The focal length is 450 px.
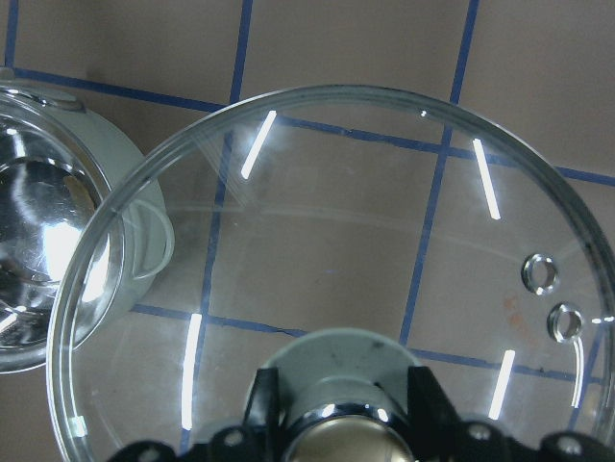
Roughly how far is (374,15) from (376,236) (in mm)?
237

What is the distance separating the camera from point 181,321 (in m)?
0.522

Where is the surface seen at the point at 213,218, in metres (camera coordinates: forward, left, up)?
(0.494, 0.106, 0.014)

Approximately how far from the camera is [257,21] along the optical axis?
0.471 m

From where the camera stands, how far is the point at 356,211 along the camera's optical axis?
49.4cm

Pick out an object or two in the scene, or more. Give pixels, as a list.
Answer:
- glass lid (384, 250)

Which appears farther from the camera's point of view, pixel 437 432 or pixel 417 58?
pixel 417 58

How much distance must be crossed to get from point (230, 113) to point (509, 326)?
46.7 centimetres

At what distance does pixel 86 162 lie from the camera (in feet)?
1.188

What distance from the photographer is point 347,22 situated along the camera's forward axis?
47.3 centimetres

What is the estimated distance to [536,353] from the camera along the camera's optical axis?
1.625 feet

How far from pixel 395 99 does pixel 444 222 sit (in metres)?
0.340

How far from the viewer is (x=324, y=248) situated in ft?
1.685

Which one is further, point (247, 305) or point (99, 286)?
point (247, 305)

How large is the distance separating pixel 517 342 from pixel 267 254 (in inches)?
12.27

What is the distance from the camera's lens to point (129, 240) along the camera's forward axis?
1.222 feet

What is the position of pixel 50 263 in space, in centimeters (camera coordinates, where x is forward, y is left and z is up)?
(46.9, 27.3, -3.4)

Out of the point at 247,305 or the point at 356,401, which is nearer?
the point at 356,401
